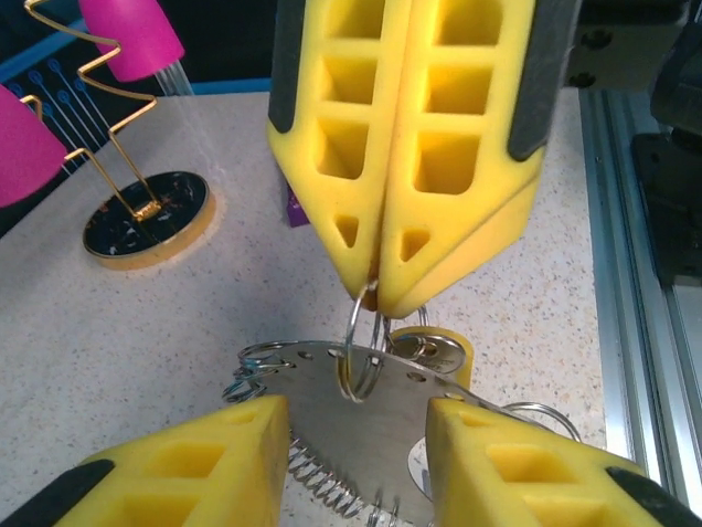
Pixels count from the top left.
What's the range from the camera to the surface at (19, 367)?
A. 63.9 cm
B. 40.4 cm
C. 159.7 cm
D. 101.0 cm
B

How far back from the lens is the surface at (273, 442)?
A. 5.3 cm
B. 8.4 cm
B

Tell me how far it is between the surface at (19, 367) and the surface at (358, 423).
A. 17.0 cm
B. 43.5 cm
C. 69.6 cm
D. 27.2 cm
B

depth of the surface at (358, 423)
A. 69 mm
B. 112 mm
B

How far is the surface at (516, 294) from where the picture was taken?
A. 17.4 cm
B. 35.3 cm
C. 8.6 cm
B

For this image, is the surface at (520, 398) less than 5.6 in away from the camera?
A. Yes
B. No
B

